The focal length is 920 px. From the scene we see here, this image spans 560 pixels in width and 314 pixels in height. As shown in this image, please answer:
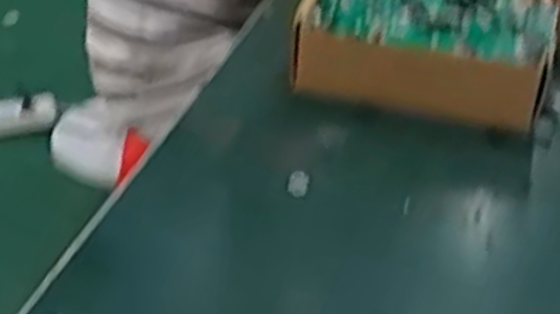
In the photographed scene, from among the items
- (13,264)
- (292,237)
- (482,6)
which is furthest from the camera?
(13,264)

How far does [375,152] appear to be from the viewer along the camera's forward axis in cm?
56.1

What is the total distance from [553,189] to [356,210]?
13.8cm

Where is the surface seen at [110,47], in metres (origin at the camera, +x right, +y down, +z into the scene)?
(-0.181, -0.117, 0.994)

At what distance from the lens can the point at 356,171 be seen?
54.9cm

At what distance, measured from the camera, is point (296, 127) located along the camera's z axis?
583mm

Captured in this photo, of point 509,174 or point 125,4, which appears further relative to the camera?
point 125,4

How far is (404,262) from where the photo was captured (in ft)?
1.680

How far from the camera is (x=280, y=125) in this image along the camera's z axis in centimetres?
58.4

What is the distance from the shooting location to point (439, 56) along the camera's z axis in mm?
585

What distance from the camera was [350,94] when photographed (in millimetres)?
610

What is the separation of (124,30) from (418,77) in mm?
468

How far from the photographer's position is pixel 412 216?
522mm

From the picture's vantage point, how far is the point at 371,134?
0.575 m

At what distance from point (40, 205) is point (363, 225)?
4.160ft

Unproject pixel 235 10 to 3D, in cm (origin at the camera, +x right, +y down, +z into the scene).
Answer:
(-4.5, -14.8, 93.4)

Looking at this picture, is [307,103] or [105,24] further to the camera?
[105,24]

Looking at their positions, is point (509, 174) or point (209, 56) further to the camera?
point (209, 56)

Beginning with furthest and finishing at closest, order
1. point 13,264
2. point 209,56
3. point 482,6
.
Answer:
point 13,264, point 209,56, point 482,6

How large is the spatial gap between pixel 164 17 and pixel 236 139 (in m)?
0.412

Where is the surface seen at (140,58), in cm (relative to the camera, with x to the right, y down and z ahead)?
(-14.7, -10.3, 97.7)

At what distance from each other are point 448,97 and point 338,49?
0.078 m

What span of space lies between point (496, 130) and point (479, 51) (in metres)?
0.052
